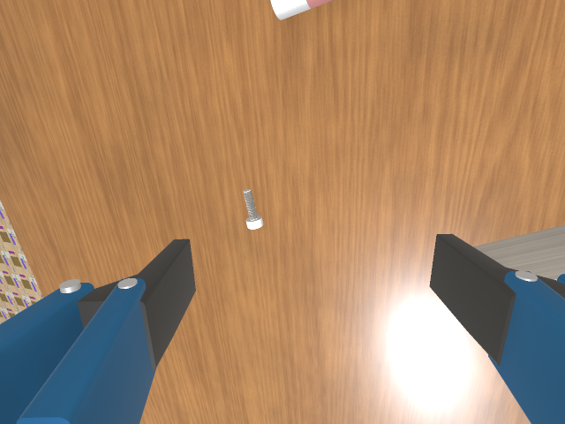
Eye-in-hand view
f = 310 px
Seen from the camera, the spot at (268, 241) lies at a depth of 7 in.
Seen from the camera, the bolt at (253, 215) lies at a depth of 7 in.
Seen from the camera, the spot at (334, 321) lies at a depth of 8 in.
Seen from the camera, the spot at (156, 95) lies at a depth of 7 in.
